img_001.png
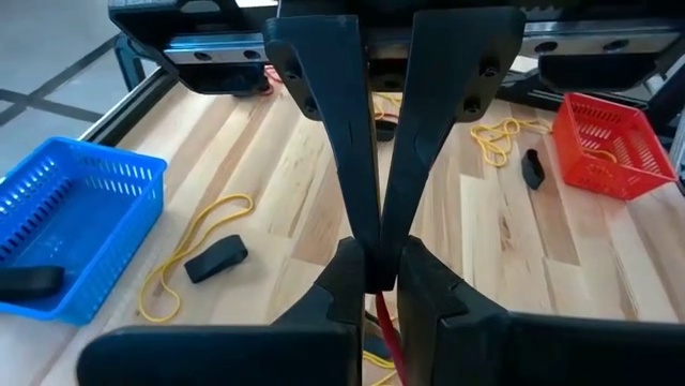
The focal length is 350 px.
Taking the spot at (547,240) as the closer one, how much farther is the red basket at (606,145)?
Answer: ~13.2 centimeters
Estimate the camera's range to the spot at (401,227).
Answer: ~9.7 centimeters
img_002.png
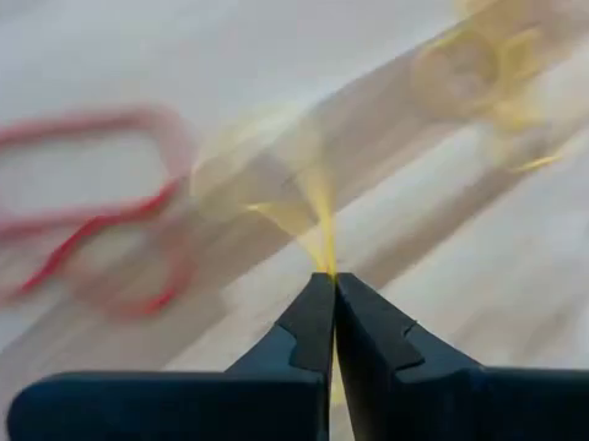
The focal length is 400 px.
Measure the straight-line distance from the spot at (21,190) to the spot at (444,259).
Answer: ~17.3 centimeters
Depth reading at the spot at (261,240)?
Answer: ~15.4 centimeters
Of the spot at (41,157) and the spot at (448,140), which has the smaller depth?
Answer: the spot at (41,157)
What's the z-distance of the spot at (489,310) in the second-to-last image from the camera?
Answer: ~6.2 centimeters
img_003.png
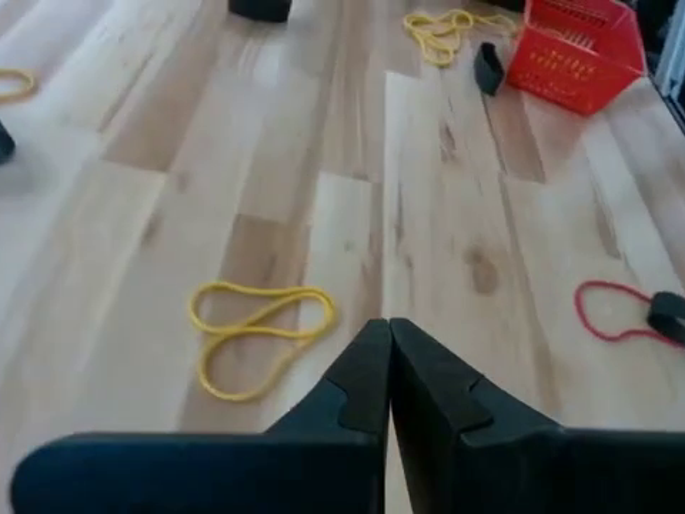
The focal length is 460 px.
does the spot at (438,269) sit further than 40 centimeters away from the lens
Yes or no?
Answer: no
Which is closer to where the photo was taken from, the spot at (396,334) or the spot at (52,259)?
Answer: the spot at (396,334)
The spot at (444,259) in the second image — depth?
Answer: ~19.1 centimeters
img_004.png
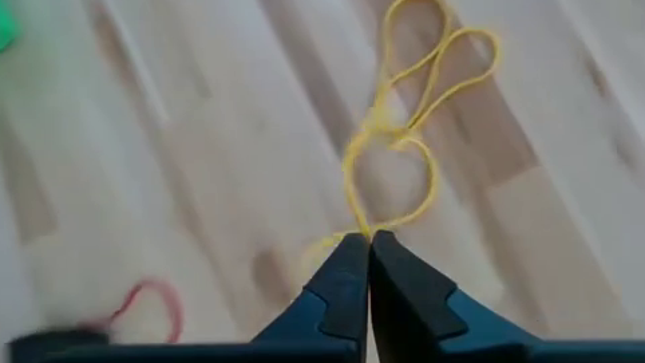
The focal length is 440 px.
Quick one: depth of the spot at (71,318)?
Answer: ~27.5 centimeters
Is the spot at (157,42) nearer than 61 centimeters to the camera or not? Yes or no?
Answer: yes
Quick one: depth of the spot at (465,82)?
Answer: ~21.6 centimeters
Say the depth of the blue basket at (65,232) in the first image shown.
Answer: ~31.6 centimeters
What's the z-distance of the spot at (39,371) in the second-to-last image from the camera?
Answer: ~19.3 centimeters
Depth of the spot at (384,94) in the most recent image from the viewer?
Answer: ~22.6 centimeters
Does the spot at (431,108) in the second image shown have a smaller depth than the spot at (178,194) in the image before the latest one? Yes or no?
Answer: yes
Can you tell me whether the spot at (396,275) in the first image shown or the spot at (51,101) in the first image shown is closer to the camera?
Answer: the spot at (396,275) in the first image shown
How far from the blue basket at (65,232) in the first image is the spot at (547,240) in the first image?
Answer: ~49.3 centimeters
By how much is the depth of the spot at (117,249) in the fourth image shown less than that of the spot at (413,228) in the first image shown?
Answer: 11.1 centimeters
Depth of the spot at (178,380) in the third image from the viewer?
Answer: ~20.4 centimeters
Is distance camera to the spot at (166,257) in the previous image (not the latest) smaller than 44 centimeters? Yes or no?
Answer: yes
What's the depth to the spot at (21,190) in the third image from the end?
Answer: ~12.3 centimeters
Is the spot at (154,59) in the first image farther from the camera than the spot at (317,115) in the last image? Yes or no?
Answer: no
